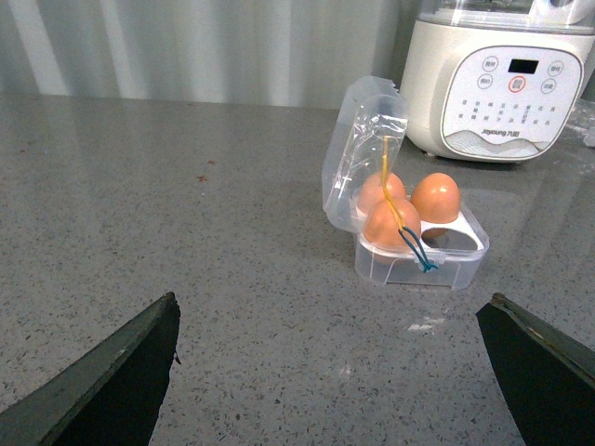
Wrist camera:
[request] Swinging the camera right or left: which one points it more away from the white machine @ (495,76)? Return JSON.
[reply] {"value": "left"}
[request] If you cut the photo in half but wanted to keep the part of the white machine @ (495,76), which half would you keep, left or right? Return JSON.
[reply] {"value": "right"}
